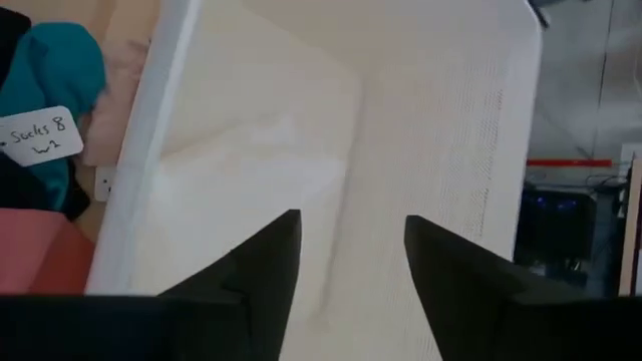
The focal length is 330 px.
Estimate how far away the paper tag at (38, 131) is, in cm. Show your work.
Real span ≈ 3.5 cm
Edges: (34, 111), (44, 161)
Span in pixels = √((44 - 34)² + (161 - 111)²) = 51 px
Distance = focal length · real span / span in pixels = 330 · 3.5 / 51 = 22.6 cm
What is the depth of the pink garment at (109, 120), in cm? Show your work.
Real span ≈ 11.1 cm
Edges: (99, 164), (127, 42)
Span in pixels = √((127 - 99)² + (164 - 42)²) = 125 px
Distance = focal length · real span / span in pixels = 330 · 11.1 / 125 = 29.3 cm
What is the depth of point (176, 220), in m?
0.315
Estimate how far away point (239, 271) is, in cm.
6.6
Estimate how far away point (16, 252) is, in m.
0.208
